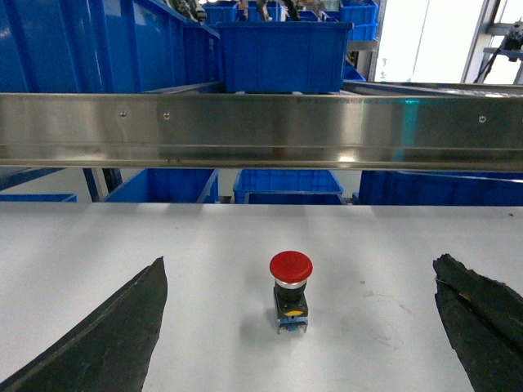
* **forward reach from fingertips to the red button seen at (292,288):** 0.14 m
